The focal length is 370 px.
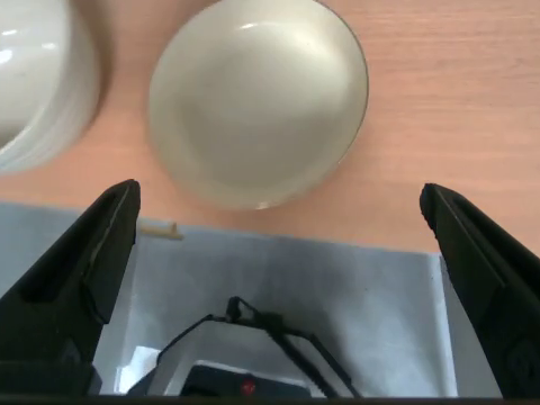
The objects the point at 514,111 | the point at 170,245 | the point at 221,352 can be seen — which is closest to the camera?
the point at 514,111

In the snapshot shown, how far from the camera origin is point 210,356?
775 mm

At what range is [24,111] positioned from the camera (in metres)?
0.279

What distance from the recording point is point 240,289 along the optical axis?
1006 millimetres

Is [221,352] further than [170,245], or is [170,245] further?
[170,245]

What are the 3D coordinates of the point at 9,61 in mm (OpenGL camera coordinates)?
(-199, 108, -271)

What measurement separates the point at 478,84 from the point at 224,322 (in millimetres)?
682

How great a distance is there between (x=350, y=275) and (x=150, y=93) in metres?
0.782

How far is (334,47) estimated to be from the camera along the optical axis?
24.4 centimetres

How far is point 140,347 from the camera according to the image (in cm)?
106.1

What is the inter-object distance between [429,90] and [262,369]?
2.189 feet

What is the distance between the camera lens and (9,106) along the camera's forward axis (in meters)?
0.277

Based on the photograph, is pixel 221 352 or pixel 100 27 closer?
pixel 100 27

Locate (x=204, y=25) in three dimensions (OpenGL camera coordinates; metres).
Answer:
(-0.049, 0.132, -0.272)

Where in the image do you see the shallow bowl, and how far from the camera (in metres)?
(258, 101), 0.266 metres

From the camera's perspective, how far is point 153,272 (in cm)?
106.0

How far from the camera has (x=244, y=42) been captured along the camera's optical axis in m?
0.274

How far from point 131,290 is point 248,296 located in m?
0.347
